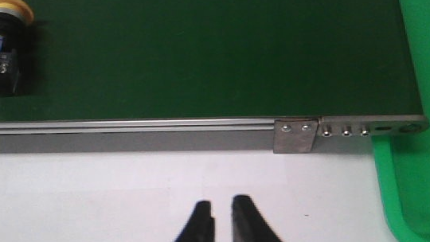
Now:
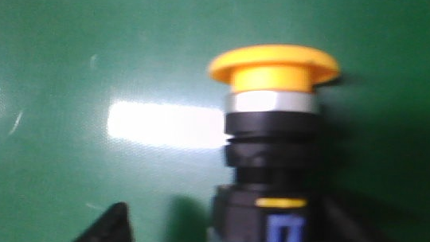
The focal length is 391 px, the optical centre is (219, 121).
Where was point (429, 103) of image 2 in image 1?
[219, 20]
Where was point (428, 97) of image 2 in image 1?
[219, 19]
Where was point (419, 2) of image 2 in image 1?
out of view
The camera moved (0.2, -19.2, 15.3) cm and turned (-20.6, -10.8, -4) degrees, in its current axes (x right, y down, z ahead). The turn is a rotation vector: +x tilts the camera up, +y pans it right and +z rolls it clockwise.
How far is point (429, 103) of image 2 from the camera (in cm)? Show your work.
Same point in image 1: (219, 20)
Lens distortion: small
Without the rotation = (219, 20) rotated by (20.6, 10.8, 4) degrees = (316, -155)
Disparity in y = -155 − 103 = -258 px
Pixels from centre = -155 − 121 = -276 px
Depth = (focal length × move down − pixels from centre × move ahead) / disparity = (391 × (-19.2) − (-276) × 15.3) / (-258) = (-7507.2 − (-4222.8)) / (-258) = -3284.4 / (-258) = 12.7 cm
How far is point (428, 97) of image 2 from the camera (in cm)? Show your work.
Same point in image 1: (219, 19)
Lens distortion: small
Without the rotation = (219, 19) rotated by (20.6, 10.8, 4) degrees = (316, -157)
Disparity in y = -157 − 97 = -254 px
Pixels from centre = -157 − 121 = -278 px
Depth = (focal length × move down − pixels from centre × move ahead) / disparity = (391 × (-19.2) − (-278) × 15.3) / (-254) = (-7507.2 − (-4253.4)) / (-254) = -3253.8 / (-254) = 12.8 cm
